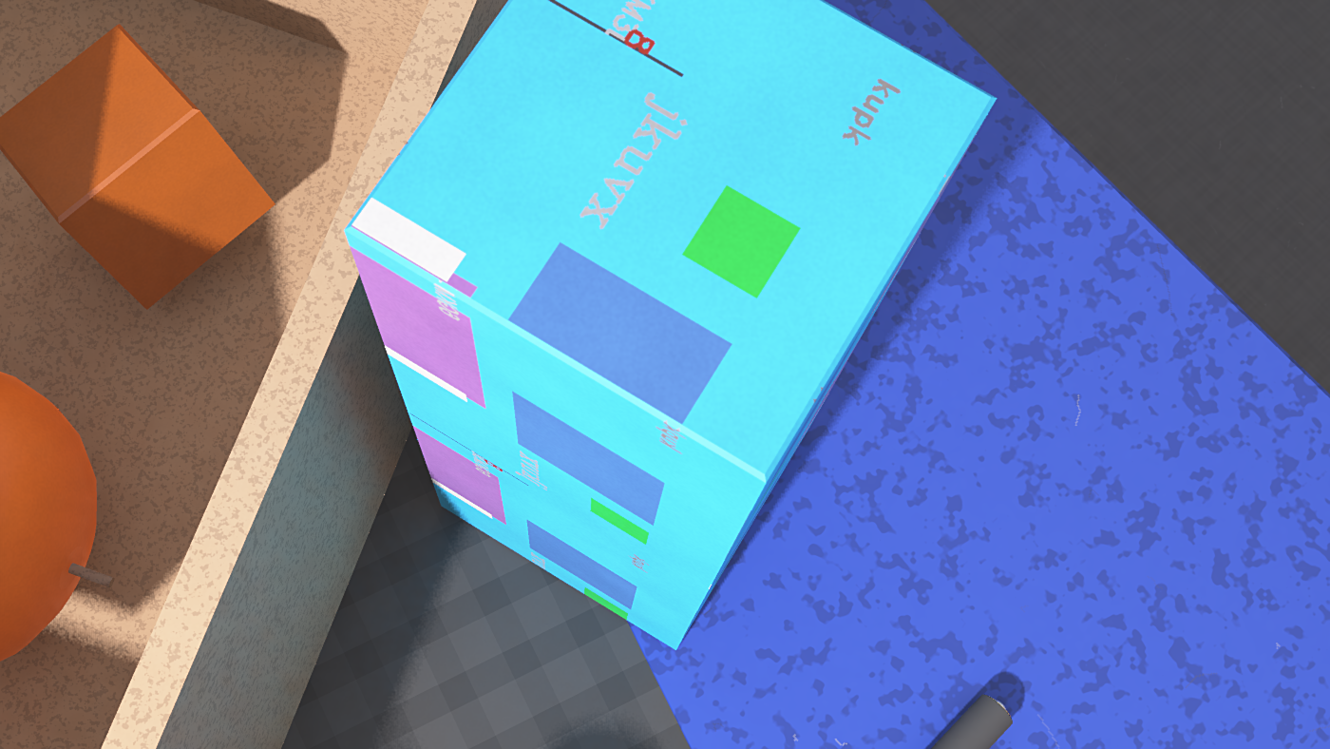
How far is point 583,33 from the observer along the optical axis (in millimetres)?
255

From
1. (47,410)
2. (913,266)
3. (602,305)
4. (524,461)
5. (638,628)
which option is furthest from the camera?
(913,266)

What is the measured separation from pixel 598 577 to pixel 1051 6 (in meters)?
1.16

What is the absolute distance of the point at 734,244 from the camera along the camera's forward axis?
9.72 inches

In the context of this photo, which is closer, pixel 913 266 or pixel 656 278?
pixel 656 278

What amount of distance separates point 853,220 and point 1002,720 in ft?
0.70

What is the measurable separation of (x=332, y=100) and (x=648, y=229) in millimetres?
243

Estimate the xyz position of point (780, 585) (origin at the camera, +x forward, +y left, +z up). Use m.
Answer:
(0.438, -0.030, -0.055)

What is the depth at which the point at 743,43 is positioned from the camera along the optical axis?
0.840ft

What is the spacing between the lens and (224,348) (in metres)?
0.44

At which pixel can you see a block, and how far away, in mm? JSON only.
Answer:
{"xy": [130, 167], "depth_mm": 396}

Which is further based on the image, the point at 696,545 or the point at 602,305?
the point at 696,545

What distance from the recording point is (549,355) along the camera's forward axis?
0.24 meters

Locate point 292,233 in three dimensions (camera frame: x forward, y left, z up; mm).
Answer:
(453, 102, 38)

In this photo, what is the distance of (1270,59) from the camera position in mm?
1441

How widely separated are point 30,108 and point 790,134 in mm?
240

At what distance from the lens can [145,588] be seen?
1.393 ft

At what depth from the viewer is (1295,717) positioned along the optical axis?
43.6 centimetres
